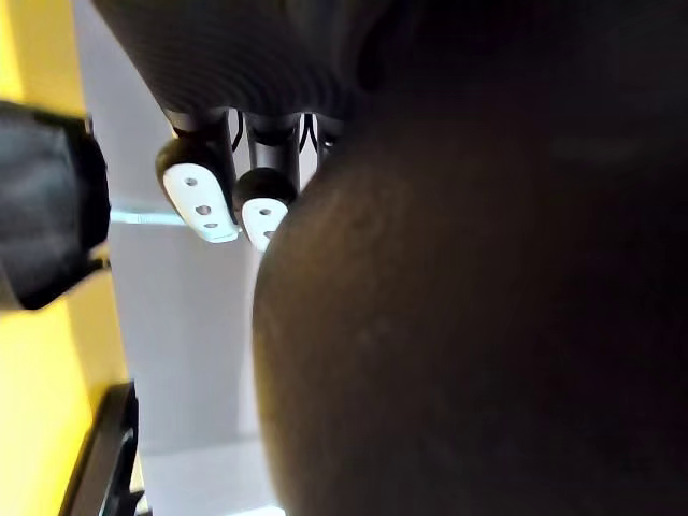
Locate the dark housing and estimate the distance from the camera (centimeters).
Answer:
(484, 301), 5.4 centimeters

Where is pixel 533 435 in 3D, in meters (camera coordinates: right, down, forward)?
(0.031, 0.028, 0.055)

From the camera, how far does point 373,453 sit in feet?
0.218

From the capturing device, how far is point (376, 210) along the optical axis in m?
0.069

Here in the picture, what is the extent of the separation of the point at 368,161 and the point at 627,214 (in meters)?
0.048

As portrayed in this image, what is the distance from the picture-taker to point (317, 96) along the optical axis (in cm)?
7.8

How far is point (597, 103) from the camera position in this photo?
0.045 metres

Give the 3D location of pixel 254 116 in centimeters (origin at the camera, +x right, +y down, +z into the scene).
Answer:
(-2.7, -4.4, 9.3)

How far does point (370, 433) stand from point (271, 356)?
3.3 centimetres

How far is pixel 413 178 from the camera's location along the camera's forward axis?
0.062 metres

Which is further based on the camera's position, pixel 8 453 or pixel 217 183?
pixel 8 453

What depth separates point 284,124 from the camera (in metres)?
0.098

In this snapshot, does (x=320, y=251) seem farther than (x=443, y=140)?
Yes

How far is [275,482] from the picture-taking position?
7.8 cm

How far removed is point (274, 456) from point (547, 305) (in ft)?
0.230

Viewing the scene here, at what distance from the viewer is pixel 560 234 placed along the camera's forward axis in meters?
0.046

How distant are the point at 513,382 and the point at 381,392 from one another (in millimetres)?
25

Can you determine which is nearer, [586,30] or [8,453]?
[586,30]
